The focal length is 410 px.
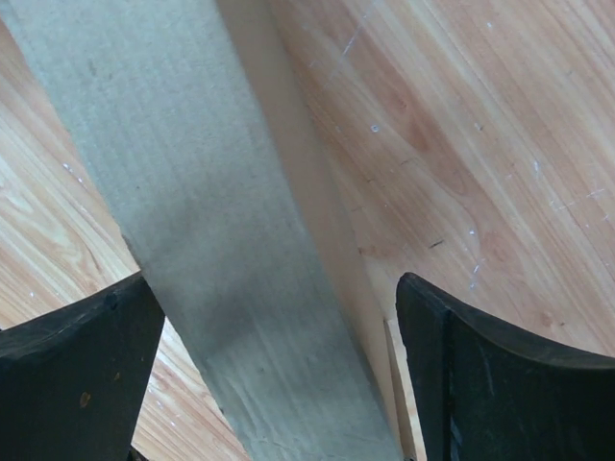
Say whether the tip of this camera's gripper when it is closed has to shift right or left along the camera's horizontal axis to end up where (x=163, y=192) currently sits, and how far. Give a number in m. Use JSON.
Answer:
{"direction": "left", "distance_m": 0.026}

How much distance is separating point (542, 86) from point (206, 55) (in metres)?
0.150

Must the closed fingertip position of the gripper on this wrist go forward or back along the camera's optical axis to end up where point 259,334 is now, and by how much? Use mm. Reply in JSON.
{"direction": "back", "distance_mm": 33}

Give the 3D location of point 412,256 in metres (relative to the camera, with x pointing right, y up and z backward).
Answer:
(0.053, -0.013, -0.209)

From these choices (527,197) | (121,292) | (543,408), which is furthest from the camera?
(527,197)

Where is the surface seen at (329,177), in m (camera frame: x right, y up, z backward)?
(0.010, 0.024, -0.187)

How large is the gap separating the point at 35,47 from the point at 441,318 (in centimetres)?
11.5

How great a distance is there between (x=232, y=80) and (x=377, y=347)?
106mm

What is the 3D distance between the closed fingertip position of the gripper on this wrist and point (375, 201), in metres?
0.073

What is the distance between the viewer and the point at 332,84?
183 mm

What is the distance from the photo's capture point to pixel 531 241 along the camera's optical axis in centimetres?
20.1

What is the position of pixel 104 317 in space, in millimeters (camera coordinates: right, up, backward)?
(-50, -21, -100)

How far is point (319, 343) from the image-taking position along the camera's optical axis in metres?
0.117

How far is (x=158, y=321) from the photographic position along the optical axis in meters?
0.139

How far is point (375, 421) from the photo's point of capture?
125mm

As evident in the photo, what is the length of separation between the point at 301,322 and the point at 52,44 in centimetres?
9.1

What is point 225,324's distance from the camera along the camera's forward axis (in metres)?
0.116

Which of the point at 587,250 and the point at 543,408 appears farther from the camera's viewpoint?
the point at 587,250

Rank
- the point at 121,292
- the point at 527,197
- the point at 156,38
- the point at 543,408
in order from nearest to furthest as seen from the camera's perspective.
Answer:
1. the point at 543,408
2. the point at 156,38
3. the point at 121,292
4. the point at 527,197

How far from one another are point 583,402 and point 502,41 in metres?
0.162

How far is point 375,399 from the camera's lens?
0.403 feet

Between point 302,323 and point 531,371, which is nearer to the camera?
point 531,371

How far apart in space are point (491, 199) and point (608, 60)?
71mm

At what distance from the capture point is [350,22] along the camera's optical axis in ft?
0.570

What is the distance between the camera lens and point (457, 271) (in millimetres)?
209

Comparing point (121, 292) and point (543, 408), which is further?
point (121, 292)

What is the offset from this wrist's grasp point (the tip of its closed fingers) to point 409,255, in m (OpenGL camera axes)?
(0.061, 0.004, -0.059)
